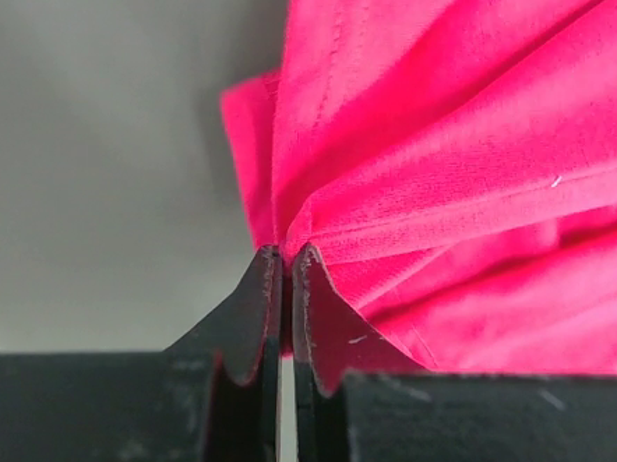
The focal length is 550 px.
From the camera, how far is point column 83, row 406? About 3.3 centimetres.
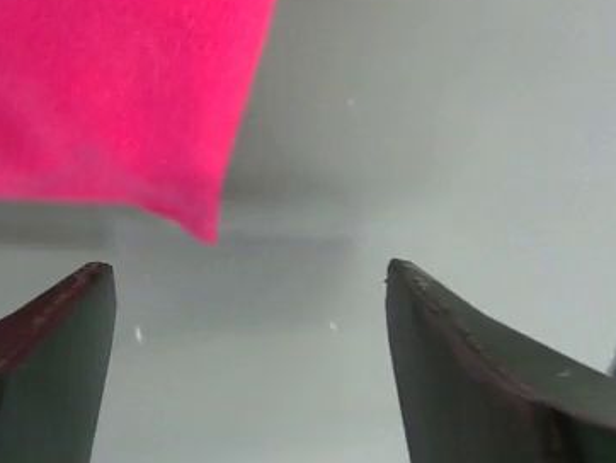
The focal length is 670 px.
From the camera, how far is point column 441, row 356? About 10.8 centimetres.
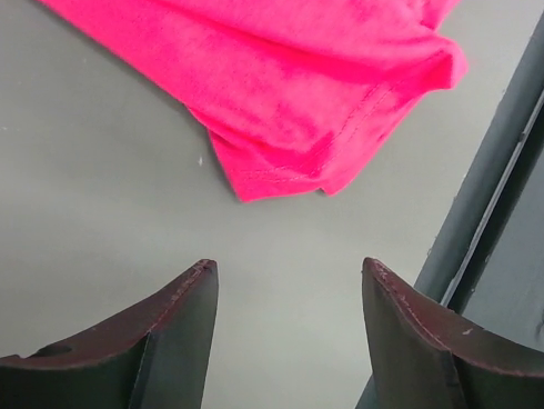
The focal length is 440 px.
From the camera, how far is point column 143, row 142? About 20.3 centimetres.
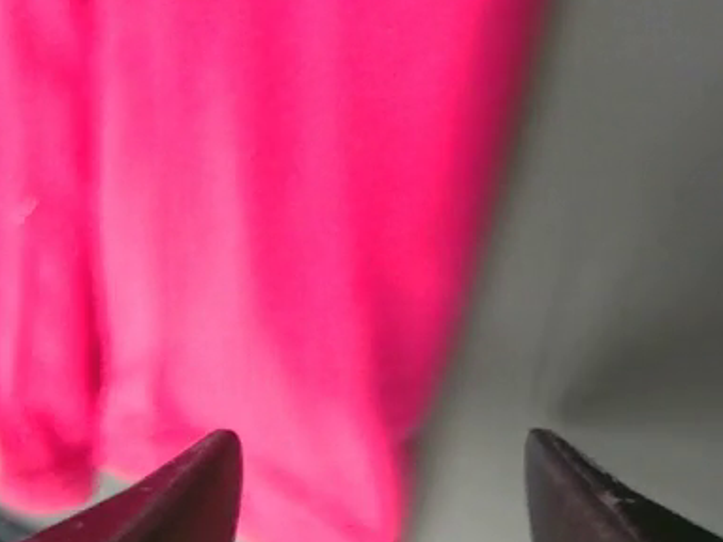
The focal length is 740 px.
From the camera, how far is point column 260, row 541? About 19.9 centimetres.
